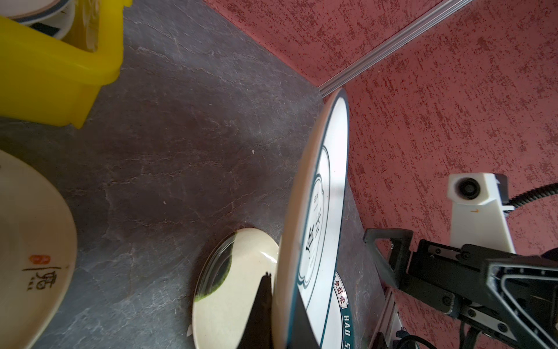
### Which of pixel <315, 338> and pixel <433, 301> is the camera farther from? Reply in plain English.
Pixel <433, 301>, I'd say.

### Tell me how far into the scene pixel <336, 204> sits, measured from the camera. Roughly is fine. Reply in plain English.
Maybe 19 centimetres.

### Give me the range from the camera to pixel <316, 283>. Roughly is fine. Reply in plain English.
Somewhere near 16 centimetres.

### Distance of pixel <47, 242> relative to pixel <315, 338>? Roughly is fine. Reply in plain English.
Approximately 19 centimetres.

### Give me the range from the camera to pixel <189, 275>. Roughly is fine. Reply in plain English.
It's roughly 21 centimetres from the lens.

